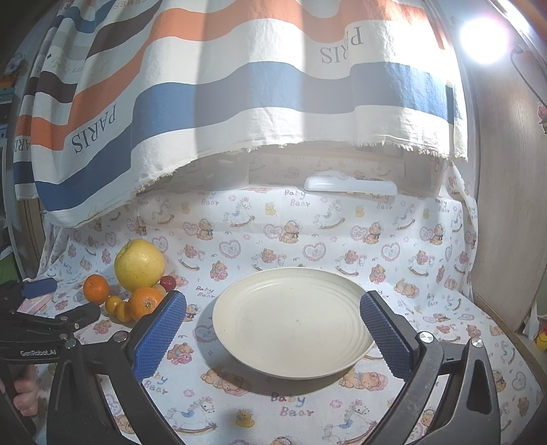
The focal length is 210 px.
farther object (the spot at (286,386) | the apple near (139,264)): the apple near (139,264)
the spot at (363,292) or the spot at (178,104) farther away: the spot at (363,292)
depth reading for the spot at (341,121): 29.4 cm
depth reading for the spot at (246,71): 19.5 cm
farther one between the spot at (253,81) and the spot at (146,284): the spot at (146,284)
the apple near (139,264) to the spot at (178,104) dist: 21.7 cm
